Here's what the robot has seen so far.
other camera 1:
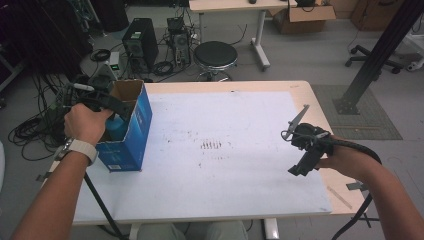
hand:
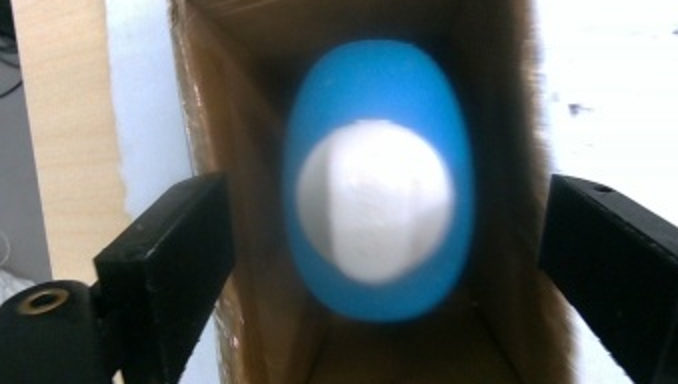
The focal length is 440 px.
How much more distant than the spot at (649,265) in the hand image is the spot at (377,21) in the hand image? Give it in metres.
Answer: Around 0.096 m.
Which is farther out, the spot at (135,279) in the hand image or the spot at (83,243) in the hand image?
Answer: The spot at (83,243) in the hand image.
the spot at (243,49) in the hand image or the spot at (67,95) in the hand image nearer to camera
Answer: The spot at (243,49) in the hand image.
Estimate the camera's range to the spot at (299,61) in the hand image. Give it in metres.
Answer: Around 0.193 m.
